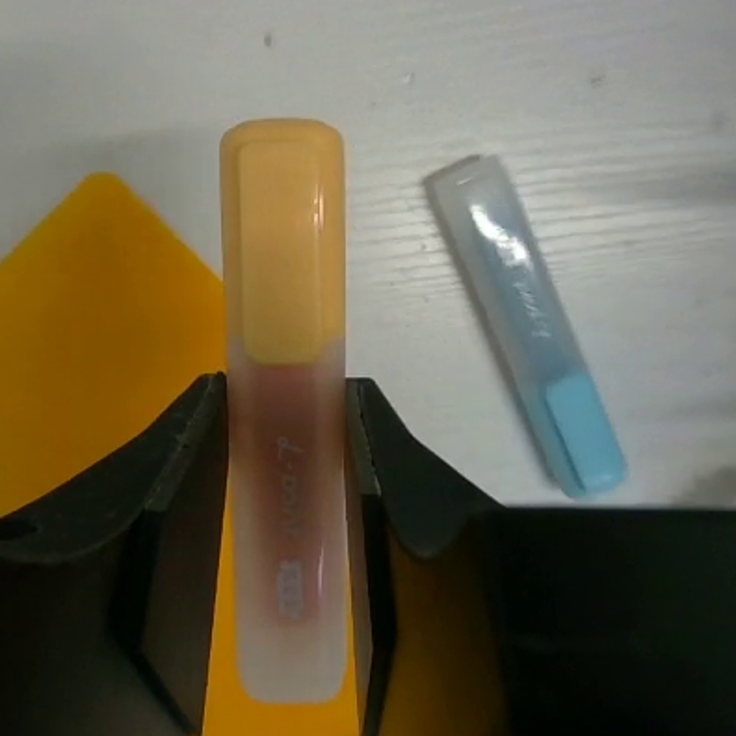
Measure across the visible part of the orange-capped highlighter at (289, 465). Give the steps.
True size ≈ 11.5 cm
Edges: (281, 119), (295, 701)
Size in pixels = √((295 - 281)² + (701 - 119)²) = 582 px
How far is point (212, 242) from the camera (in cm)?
22.4
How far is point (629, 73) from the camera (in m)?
0.23
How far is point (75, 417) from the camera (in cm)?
22.6
